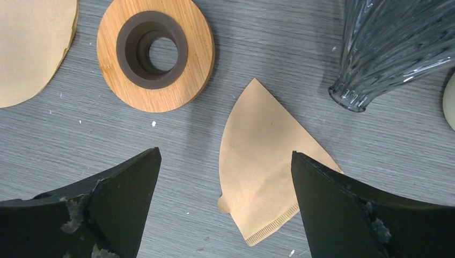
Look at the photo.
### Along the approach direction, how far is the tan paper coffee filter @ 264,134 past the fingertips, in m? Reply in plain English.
Around 0.048 meters forward.

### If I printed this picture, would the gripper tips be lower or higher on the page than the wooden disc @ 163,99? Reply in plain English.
The gripper tips are lower in the picture.

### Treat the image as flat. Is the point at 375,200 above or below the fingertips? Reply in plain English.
The point at 375,200 appears below the fingertips in the image.

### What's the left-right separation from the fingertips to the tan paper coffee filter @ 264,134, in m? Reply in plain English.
Estimate: 0.035 meters right.

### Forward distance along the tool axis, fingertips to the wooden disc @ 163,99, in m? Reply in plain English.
Estimated 0.060 meters.

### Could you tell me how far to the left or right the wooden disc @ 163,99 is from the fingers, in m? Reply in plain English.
From here, 0.052 meters left.

